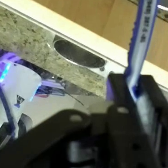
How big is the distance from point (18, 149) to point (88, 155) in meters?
0.031

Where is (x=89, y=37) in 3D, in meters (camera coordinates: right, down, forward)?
(0.005, -0.045, 0.326)

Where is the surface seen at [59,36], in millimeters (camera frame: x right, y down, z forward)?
(-25, -48, 330)

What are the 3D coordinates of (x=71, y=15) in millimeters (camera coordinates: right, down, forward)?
(-12, -66, 317)

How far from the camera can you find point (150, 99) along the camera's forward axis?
14.5 cm

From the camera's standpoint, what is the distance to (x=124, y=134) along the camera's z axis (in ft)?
0.348

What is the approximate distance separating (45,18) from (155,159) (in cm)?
24.4

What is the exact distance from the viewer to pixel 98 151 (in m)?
0.126

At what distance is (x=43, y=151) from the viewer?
102 mm

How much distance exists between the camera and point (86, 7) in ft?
1.062

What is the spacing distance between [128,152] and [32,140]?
0.102 ft

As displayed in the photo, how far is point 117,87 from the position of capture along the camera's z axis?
154mm

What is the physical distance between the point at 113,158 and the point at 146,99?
5.4 centimetres

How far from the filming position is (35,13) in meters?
0.314

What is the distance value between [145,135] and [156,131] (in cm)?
3.3

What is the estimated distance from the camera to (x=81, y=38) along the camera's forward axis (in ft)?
1.072

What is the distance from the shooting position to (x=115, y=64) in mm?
352
